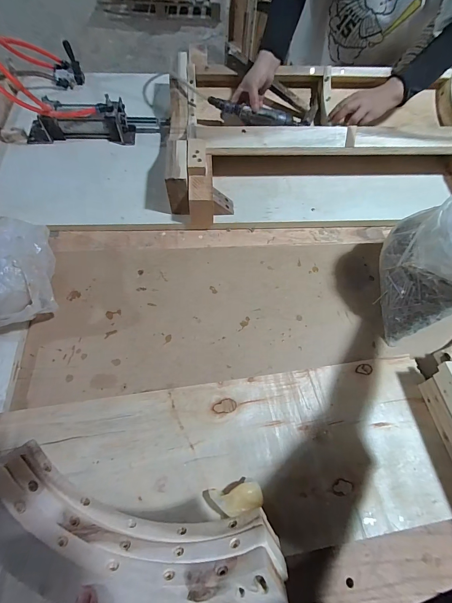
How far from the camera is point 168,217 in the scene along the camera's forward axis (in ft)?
2.07

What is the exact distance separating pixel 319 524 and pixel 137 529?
253 millimetres

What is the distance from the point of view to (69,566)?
237mm

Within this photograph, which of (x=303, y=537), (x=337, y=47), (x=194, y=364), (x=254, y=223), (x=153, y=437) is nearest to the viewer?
(x=303, y=537)

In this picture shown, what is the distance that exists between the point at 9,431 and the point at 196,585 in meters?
0.37

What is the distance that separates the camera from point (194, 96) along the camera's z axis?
0.70 metres

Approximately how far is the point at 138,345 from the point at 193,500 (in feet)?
0.86

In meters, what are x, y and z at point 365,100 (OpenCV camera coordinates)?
(0.312, -0.449, 0.630)

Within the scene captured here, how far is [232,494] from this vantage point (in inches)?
14.91

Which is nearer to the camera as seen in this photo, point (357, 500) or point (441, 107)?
point (357, 500)

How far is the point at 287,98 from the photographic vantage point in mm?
721

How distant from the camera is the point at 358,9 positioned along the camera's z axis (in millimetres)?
664

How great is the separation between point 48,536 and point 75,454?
0.19m

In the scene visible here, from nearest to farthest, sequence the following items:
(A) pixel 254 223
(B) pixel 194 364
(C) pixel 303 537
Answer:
(C) pixel 303 537, (B) pixel 194 364, (A) pixel 254 223

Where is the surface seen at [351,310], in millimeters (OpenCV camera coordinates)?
(253, 19, 570)

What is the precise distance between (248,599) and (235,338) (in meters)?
0.35

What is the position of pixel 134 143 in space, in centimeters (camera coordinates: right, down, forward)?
(-23.2, -39.9, 71.3)

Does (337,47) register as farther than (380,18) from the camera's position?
Yes

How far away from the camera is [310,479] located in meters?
0.41

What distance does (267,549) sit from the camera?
248 millimetres

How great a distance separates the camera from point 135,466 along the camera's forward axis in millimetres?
419

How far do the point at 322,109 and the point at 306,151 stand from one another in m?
0.20

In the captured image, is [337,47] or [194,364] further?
[337,47]
